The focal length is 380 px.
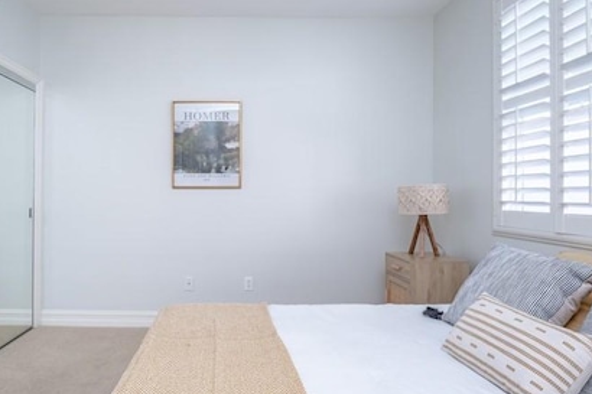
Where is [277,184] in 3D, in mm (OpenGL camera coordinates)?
(-187, 118, -3411)

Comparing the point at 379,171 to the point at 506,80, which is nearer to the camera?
the point at 506,80

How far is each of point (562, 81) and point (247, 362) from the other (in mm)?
2165

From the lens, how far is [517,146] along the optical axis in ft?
8.54

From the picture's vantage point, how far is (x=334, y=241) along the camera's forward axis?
137 inches

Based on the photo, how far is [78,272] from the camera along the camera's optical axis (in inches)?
122

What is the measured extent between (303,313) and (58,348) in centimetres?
198

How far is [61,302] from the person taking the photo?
121 inches

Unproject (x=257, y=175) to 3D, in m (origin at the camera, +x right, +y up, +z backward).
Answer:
(-0.37, 0.20, -3.38)

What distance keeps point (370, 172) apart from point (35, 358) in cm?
303

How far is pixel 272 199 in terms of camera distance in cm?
340

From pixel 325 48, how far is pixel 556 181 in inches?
80.5

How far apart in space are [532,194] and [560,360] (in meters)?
1.41

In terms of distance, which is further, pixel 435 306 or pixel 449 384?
pixel 435 306

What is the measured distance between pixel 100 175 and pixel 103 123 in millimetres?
462

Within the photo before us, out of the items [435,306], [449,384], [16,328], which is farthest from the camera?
[16,328]

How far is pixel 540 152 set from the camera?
7.94 feet

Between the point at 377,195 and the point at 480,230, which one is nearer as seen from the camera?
the point at 480,230

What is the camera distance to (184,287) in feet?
10.7

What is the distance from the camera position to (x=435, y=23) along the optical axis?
358cm

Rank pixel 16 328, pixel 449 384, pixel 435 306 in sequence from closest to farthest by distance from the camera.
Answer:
pixel 449 384, pixel 435 306, pixel 16 328

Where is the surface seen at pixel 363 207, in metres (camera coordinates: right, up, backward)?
(0.56, -0.09, -3.52)

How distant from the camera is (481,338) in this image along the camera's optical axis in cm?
152
